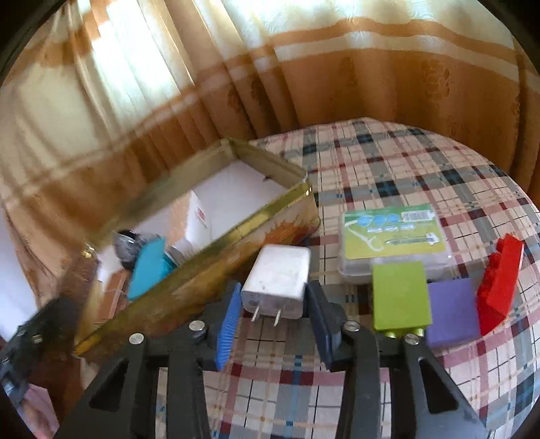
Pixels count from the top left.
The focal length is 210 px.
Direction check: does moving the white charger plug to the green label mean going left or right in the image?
right

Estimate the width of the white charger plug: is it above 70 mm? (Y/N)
N

